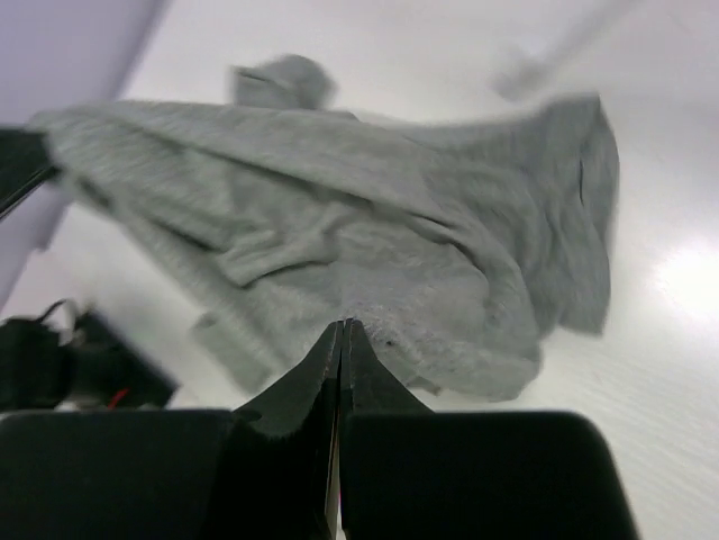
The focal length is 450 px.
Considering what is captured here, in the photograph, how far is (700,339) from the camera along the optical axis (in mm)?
271

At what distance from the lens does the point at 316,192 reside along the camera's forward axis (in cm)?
36.0

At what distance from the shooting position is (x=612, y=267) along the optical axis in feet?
0.989

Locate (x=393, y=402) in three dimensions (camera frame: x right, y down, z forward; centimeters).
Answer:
(0.6, 2.4, 8.2)

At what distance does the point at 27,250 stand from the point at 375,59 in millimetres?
578

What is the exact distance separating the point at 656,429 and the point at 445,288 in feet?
0.514

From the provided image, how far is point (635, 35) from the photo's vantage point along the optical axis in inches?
12.92

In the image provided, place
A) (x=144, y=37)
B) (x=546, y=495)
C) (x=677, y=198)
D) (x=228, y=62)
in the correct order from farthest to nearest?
(x=144, y=37)
(x=228, y=62)
(x=677, y=198)
(x=546, y=495)

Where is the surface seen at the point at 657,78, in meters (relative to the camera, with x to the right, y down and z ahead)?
(0.213, -0.140, 0.315)

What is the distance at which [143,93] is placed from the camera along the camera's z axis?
2.037 ft

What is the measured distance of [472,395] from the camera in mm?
329

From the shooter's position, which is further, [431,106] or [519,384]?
[431,106]

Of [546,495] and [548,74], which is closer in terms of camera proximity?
[546,495]

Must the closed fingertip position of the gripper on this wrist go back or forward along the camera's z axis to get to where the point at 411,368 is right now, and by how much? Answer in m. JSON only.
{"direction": "forward", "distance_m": 0.153}

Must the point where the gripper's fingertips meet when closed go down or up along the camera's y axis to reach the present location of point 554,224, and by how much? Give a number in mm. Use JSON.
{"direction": "up", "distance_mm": 54}

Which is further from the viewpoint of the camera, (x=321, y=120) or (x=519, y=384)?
(x=321, y=120)

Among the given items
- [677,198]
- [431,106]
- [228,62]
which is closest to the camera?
[677,198]

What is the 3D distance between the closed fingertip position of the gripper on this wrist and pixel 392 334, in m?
0.156

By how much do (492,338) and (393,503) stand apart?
0.288m

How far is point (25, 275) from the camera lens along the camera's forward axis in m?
0.655

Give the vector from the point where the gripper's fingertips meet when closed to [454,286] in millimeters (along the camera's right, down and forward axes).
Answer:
(72, -10, 170)

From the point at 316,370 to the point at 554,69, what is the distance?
0.342m

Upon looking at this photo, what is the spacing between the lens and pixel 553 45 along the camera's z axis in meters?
0.337

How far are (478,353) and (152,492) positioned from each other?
11.12 inches

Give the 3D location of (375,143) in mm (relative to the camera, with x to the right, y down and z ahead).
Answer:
(12, -106, 363)

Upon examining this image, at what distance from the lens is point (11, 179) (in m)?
0.223

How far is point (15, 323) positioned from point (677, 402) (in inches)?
20.82
